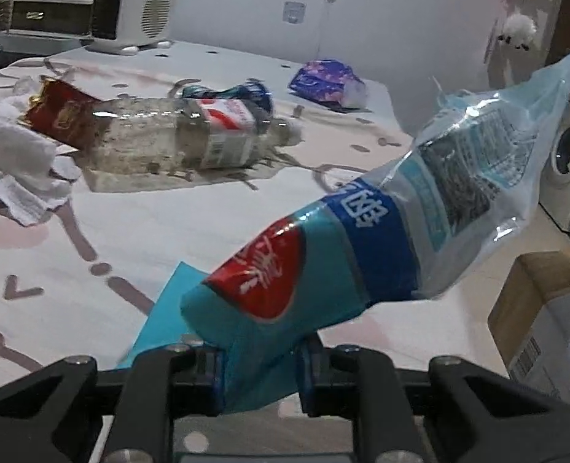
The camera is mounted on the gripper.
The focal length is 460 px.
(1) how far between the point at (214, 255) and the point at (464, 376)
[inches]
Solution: About 9.8 inches
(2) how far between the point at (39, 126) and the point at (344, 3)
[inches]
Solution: About 37.3 inches
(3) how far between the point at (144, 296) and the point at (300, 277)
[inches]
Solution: About 6.9 inches
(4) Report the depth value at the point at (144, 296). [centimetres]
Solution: About 26.6 centimetres
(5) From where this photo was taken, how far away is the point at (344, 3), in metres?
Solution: About 1.073 metres
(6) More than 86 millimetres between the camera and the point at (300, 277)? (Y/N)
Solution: Y
